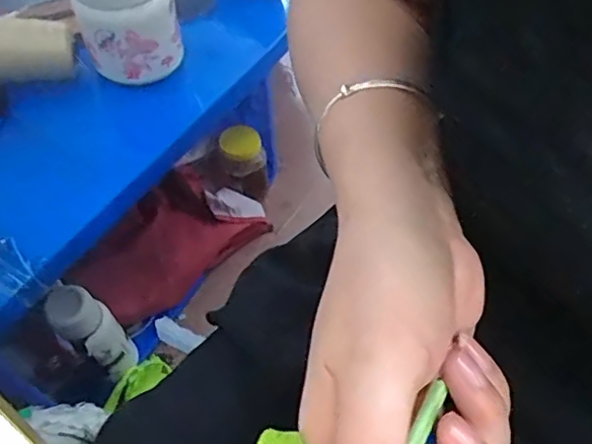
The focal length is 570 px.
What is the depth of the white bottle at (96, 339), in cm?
83.9
